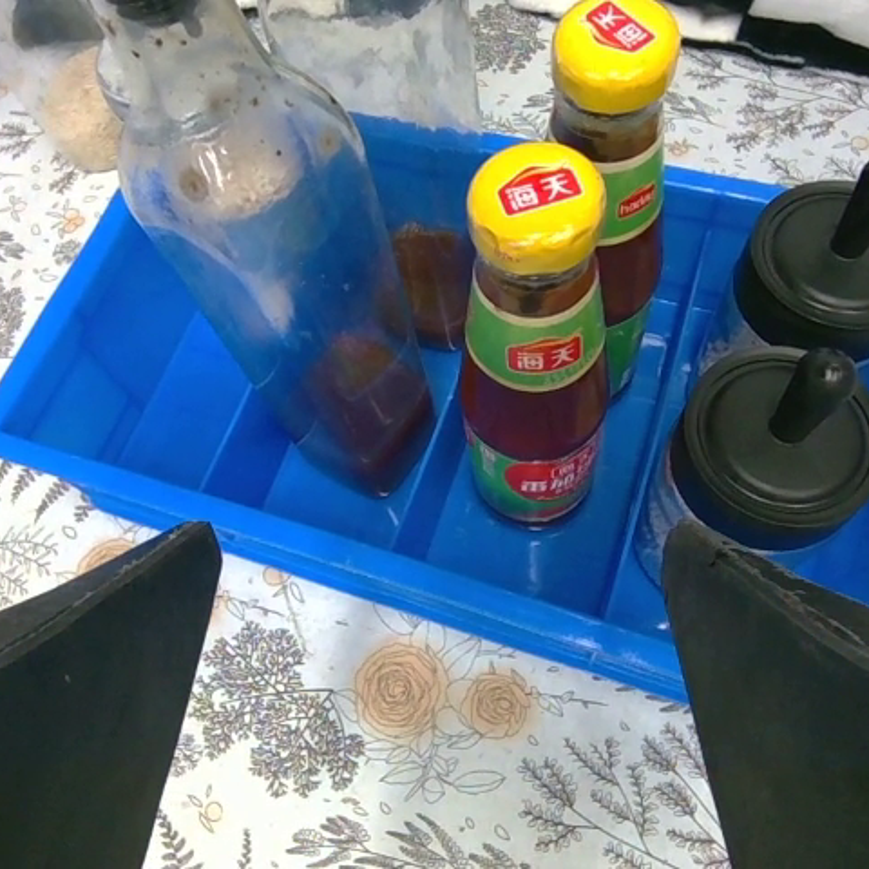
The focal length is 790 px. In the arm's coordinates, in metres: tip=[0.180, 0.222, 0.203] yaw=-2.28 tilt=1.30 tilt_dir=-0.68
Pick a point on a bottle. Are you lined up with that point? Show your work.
Bottle: pixel (531, 372)
Where the gripper would land, going straight down: (500, 680)
Gap right in the picture ≈ 0.020 m
Gap up in the picture ≈ 0.067 m
Picture right, in the arm's axes = (cos(yaw), sin(yaw)) = (cos(-2.28), sin(-2.28)) = (-0.651, -0.759)
Picture up, in the arm's axes = (-sin(yaw), cos(yaw)) = (0.759, -0.651)
Move = gap right × picture right + gap up × picture up = 0.020 × (-0.651, -0.759) + 0.067 × (0.759, -0.651) = (0.038, -0.059) m
Goal = tip + move = (0.180, 0.222) + (0.038, -0.059) = (0.218, 0.163) m
Distance to move = √(0.038² + (-0.059)²) = 0.070 m
Lined up (within 0.02 m)? 0.070 ≥ 0.02, so no
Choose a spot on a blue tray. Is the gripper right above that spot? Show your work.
Blue tray: pixel (169, 444)
Where the gripper would land, going straight down: (500, 680)
Gap right in the picture ≈ -0.159 m
Gap up in the picture ≈ 0.115 m
Picture right, in the arm's axes = (cos(yaw), sin(yaw)) = (cos(-2.28), sin(-2.28)) = (-0.651, -0.759)
Picture up, in the arm's axes = (-sin(yaw), cos(yaw)) = (0.759, -0.651)
Move = gap right × picture right + gap up × picture up = -0.159 × (-0.651, -0.759) + 0.115 × (0.759, -0.651) = (0.191, 0.046) m
Goal = tip + move = (0.180, 0.222) + (0.191, 0.046) = (0.371, 0.268) m
Distance to move = √(0.191² + 0.046²) = 0.196 m
Lined up (within 0.02 m)? 0.196 ≥ 0.02, so no
